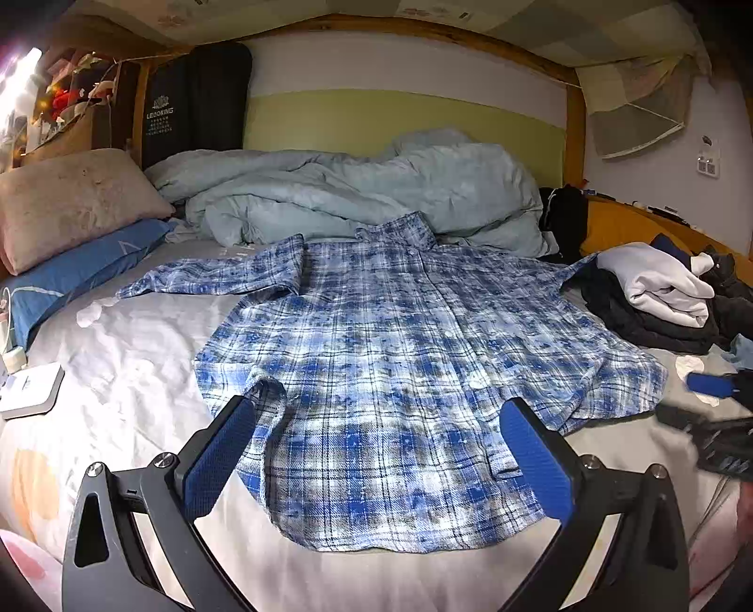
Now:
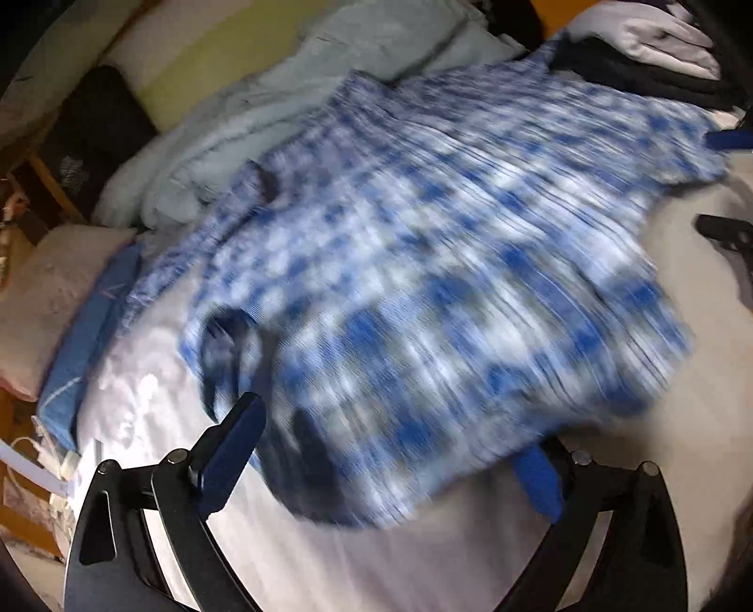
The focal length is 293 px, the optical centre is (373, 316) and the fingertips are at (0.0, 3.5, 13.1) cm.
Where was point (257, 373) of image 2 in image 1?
[274, 432]
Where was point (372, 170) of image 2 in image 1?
[393, 320]
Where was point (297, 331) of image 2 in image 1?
[309, 419]
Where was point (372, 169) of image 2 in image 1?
[393, 319]
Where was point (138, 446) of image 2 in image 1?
[115, 410]
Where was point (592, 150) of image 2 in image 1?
[548, 380]
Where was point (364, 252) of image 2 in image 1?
[367, 387]
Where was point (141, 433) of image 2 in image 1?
[122, 400]
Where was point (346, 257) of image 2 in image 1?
[353, 382]
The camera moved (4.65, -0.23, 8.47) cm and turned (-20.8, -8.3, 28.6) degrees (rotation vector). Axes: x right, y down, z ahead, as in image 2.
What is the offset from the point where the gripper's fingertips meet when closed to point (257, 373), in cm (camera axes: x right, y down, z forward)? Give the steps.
In image 1: (274, 432)
Lens distortion: large, but it has little effect on this depth
Without the rotation = (274, 432) rotated by (20.8, 8.3, -28.6) degrees = (360, 342)
Disparity in x = 360 − 257 = 103 px
Pixels from centre = 360 − 373 = -13 px
Depth = (focal length × move right − pixels from centre × move ahead) / disparity = (293 × 4.65 − (-13) × 8.47) / 103 = (1362.45 − (-110.11)) / 103 = 1472.56 / 103 = 14.3 cm
Right of the camera ≈ -6.1 cm
Down from the camera ≈ 2.9 cm
From the fingertips = (right, down, depth) − fingertips = (-6.1, 2.9, 14.3) − (0.0, 3.5, 13.1) = (-6.1, -0.6, 1.2) cm
If I closed now, would that point be between the fingertips? no
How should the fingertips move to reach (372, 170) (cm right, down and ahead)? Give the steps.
In image 1: (393, 320)
Lens distortion: small
Without the rotation = (393, 320) rotated by (20.8, 8.3, -28.6) degrees = (409, 190)
Disparity in x = 409 − 372 = 37 px
Pixels from centre = 409 − 373 = 36 px
Depth = (focal length × move right − pixels from centre × move ahead) / disparity = (293 × 4.65 − 36 × 8.47) / 37 = (1362.45 − 304.92) / 37 = 1057.53 / 37 = 28.6 cm
Right of the camera ≈ -0.1 cm
Down from the camera ≈ -15.7 cm
From the fingertips = (right, down, depth) − fingertips = (-0.1, -15.7, 28.6) − (0.0, 3.5, 13.1) = (-0.1, -19.2, 15.5) cm
If I closed now, would that point be between the fingertips? no
